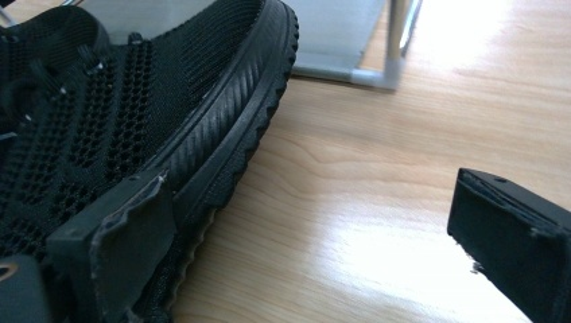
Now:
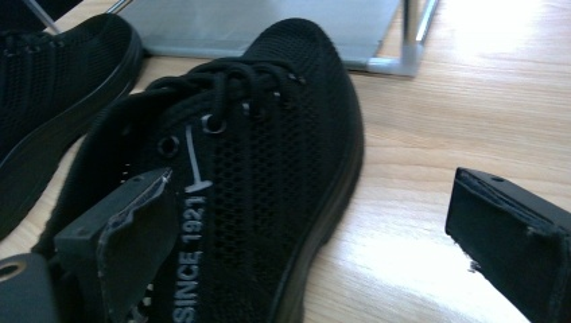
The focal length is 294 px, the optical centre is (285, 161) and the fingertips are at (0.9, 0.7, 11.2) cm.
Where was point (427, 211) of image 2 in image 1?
[411, 229]
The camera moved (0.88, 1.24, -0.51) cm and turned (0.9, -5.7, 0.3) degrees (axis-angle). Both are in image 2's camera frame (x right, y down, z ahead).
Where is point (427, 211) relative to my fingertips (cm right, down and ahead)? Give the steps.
In image 1: (411, 229)
Lens distortion: small
With the camera's turn undone = (411, 229) rotated by (-0.9, 5.7, -0.3) degrees = (448, 237)
Parallax in y = 237 − 211 = 26 px
Pixels from centre = 237 − 161 = 76 px
Depth = (focal length × move down − pixels from centre × move ahead) ÷ parallax = (294 × 1.24 − 76 × (-0.51)) ÷ 26 = (364.56 − (-38.76)) ÷ 26 = 403.32 ÷ 26 = 15.5 cm
Right of the camera = (x − centre x) × depth ÷ focal length = (427 − 285) × 15.5 ÷ 294 = 7.5 cm
Down from the camera = (y − centre y) × depth ÷ focal length = (211 − 161) × 15.5 ÷ 294 = 2.6 cm
From the fingertips = (right, down, depth) − fingertips = (7.5, 2.6, 15.5) − (0.9, 0.7, 11.2) = (6.6, 1.9, 4.3) cm
Between the fingers? no
